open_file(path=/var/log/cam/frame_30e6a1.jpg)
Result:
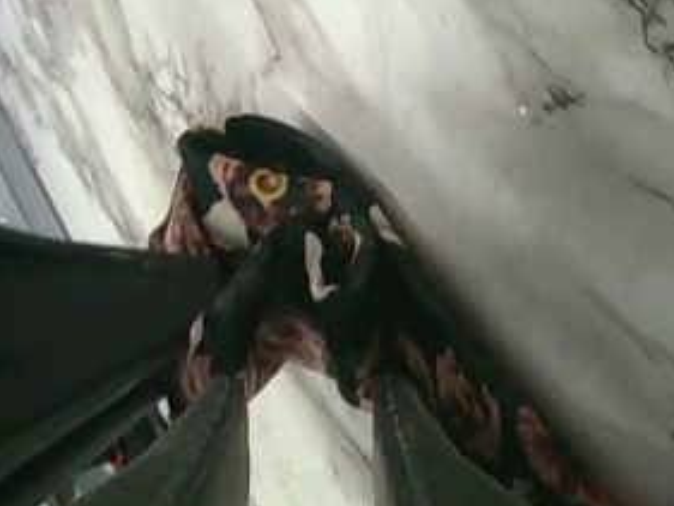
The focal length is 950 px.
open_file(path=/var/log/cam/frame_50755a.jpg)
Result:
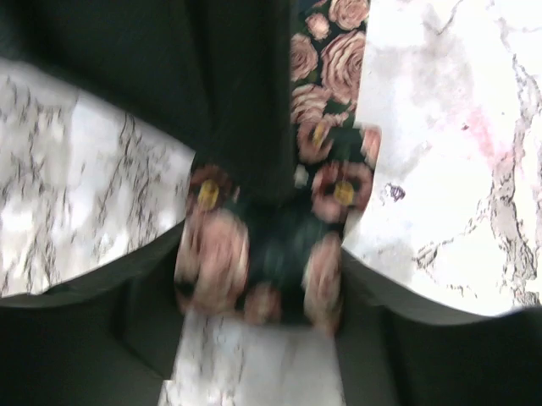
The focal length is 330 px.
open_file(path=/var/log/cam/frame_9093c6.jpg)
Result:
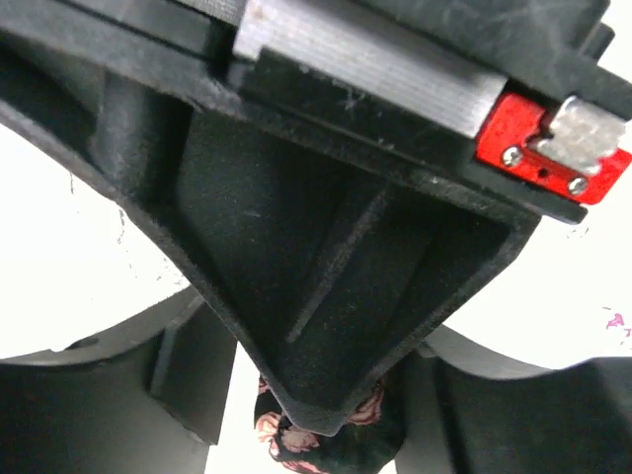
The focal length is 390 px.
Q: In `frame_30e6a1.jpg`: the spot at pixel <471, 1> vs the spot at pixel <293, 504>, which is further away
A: the spot at pixel <293, 504>
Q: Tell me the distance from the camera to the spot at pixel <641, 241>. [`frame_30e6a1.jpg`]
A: 0.110 m
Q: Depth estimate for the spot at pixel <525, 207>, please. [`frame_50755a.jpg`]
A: 0.159 m
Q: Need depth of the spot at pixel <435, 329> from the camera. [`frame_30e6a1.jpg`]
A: 0.153 m
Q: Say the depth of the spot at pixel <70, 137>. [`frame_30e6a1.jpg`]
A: 0.411 m
